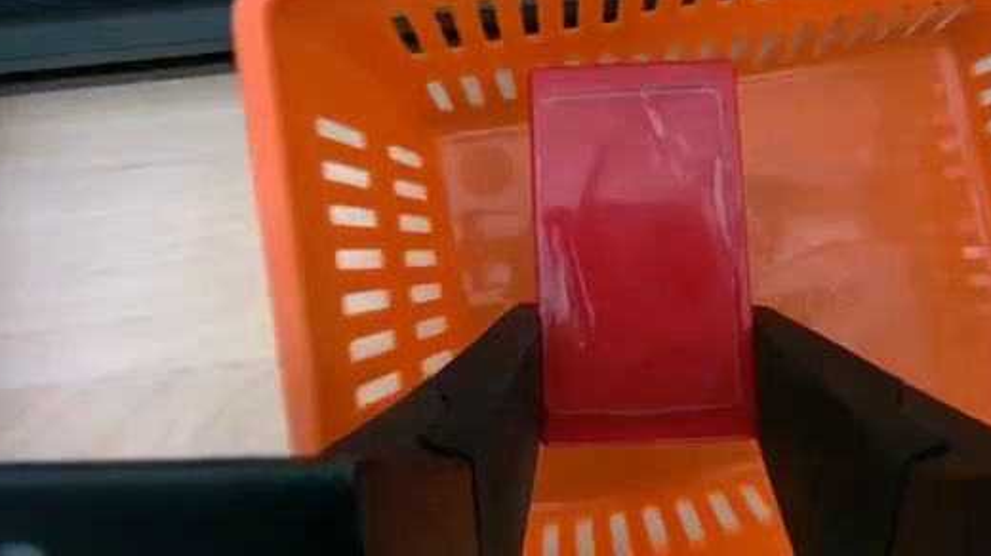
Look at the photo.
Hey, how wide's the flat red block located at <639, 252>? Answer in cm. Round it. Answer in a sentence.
The width of the flat red block located at <639, 252> is 3 cm.

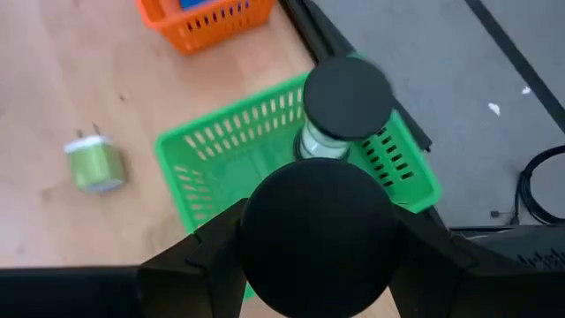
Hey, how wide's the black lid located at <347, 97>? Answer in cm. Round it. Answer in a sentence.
The width of the black lid located at <347, 97> is 4 cm.

